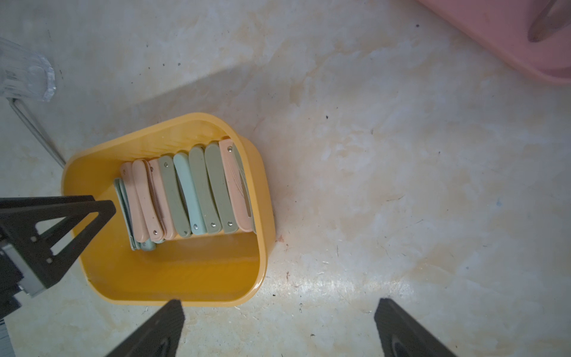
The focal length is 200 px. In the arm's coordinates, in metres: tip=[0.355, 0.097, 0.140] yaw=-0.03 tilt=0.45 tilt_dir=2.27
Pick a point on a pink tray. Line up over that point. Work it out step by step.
Pink tray: pixel (510, 37)
Spot straight below the gripper: (318, 220)
Offset right in the image ≈ 0.131 m
Offset up in the image ≈ 0.142 m
Image right, in the arm's axes = (cos(yaw), sin(yaw)) = (cos(-0.03), sin(-0.03)) = (1.000, -0.030)
Image up, in the arm's axes = (-sin(yaw), cos(yaw)) = (0.030, 1.000)
Move = offset right · image right + offset up · image up = 0.131 · (1.000, -0.030) + 0.142 · (0.030, 1.000) = (0.135, 0.138) m
Goal = tip + move = (0.355, 0.097) + (0.135, 0.138) = (0.490, 0.235) m
Length of the move = √(0.135² + 0.138²) = 0.193 m
Lined up before moving (within 0.02 m)? 0.193 ≥ 0.02, so no
